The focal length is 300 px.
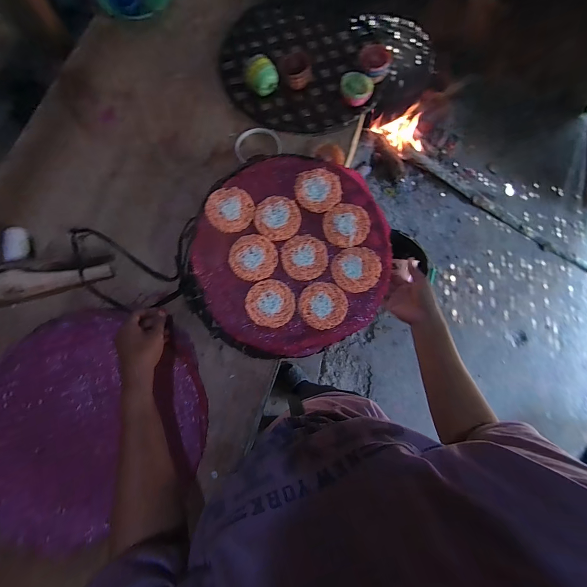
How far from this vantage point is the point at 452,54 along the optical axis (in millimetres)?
1552

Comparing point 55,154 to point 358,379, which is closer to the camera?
point 55,154

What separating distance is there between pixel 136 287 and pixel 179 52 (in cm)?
54.9

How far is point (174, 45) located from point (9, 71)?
40.0cm

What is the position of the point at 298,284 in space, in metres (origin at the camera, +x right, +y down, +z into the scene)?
(0.009, -0.015, 0.525)

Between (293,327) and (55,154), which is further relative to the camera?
(55,154)

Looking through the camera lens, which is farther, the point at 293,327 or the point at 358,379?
the point at 358,379

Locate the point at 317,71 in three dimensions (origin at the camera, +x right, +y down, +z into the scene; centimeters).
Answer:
(5.2, -47.7, 65.1)

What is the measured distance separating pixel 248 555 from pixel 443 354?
413 millimetres

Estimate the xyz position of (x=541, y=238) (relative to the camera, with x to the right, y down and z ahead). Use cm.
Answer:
(132.3, -29.1, 161.8)

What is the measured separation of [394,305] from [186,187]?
0.47 meters

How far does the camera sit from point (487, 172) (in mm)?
1714

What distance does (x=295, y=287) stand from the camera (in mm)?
523

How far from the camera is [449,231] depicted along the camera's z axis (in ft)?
5.34

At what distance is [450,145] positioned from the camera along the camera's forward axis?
1.72 m

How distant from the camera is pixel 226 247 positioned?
20.35 inches

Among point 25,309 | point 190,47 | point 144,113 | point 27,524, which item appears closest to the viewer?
point 27,524

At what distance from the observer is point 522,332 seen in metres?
1.52

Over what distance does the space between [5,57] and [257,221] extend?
2.476 feet

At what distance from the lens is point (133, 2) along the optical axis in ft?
2.23

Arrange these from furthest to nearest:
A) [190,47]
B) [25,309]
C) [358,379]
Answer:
[358,379] → [190,47] → [25,309]

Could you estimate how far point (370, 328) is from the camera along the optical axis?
148.3 cm

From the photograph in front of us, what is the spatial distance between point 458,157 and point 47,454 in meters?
2.12
